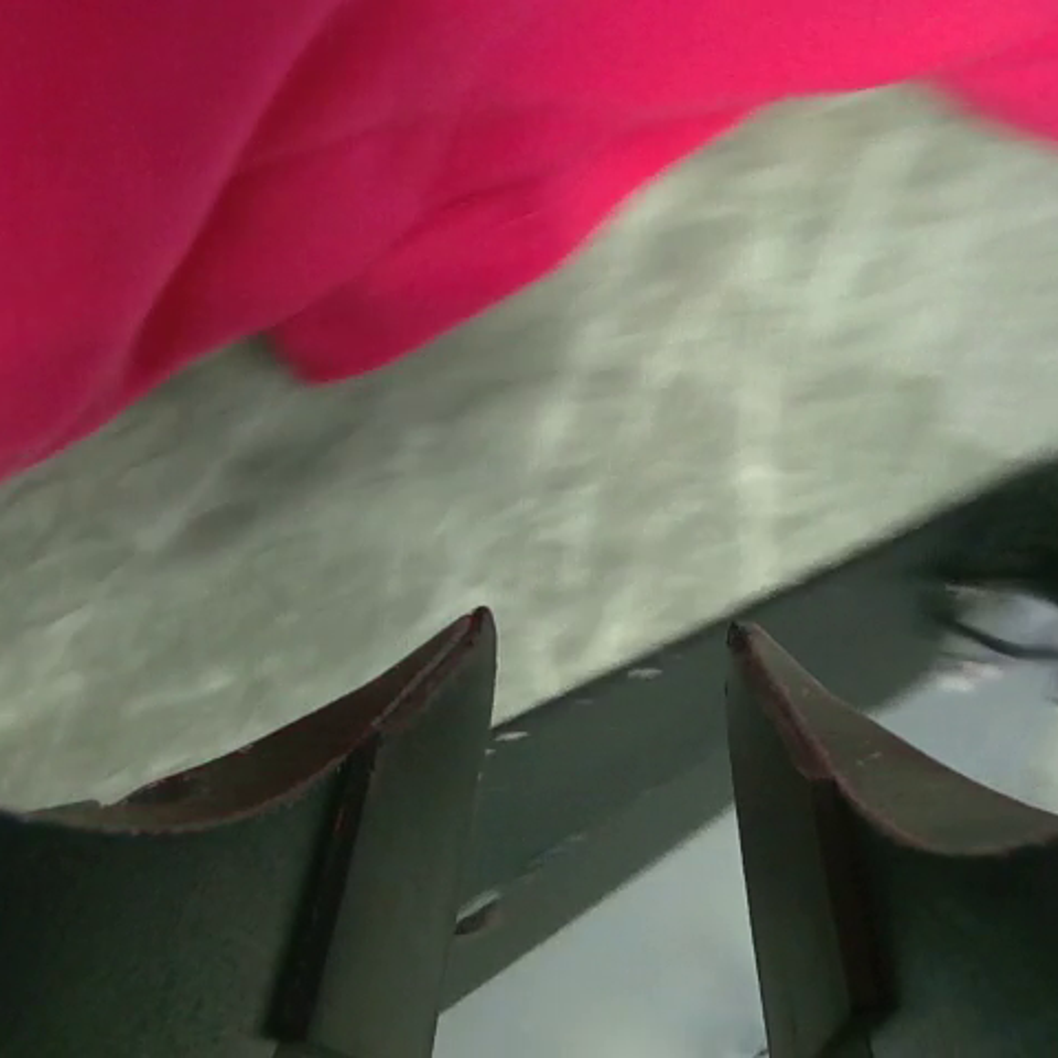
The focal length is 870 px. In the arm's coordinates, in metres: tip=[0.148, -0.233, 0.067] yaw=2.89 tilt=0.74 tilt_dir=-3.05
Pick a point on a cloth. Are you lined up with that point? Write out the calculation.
Cloth: at (333, 177)
Spot straight below the gripper: (424, 474)
Error right in the image ≈ -0.010 m
Error up in the image ≈ 0.067 m
Image right, in the arm's axes = (cos(yaw), sin(yaw)) = (cos(2.89), sin(2.89)) = (-0.969, 0.249)
Image up, in the arm's axes = (-sin(yaw), cos(yaw)) = (-0.249, -0.969)
Move = error right × image right + error up × image up = -0.010 × (-0.969, 0.249) + 0.067 × (-0.249, -0.969) = (-0.007, -0.067) m
Target = tip + move = (0.148, -0.233) + (-0.007, -0.067) = (0.141, -0.300) m
Length of the move = √((-0.007)² + (-0.067)²) = 0.067 m
Lined up (within 0.02 m)? 0.067 ≥ 0.02, so no
